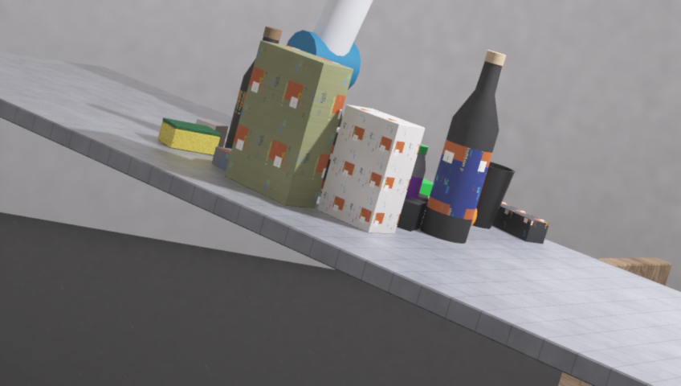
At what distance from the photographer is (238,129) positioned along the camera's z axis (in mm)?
2147

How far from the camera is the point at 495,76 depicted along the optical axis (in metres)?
2.126

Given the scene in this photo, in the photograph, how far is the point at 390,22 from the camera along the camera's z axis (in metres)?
5.277

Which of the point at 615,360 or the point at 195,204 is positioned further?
the point at 195,204

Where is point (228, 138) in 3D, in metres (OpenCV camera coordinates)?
(-0.194, -0.094, 2.375)

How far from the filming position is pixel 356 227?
6.713 feet

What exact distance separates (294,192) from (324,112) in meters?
0.128

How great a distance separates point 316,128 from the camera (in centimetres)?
205.4

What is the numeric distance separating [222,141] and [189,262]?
254.0cm

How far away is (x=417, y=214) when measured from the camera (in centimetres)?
214.3

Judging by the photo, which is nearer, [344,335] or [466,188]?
[466,188]

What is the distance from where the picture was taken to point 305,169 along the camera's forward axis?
2.066m

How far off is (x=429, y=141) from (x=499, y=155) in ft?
1.089

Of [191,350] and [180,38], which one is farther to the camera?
[180,38]

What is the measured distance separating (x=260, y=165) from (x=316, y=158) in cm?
9.2

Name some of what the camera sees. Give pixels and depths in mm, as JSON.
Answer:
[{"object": "box", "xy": [370, 170], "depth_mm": 2033}, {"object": "bottle", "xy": [465, 159], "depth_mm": 2122}]

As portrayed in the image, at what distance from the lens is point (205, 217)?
5.189 metres

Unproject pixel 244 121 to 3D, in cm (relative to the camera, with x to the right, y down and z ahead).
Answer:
(-15.0, -11.2, 214.0)
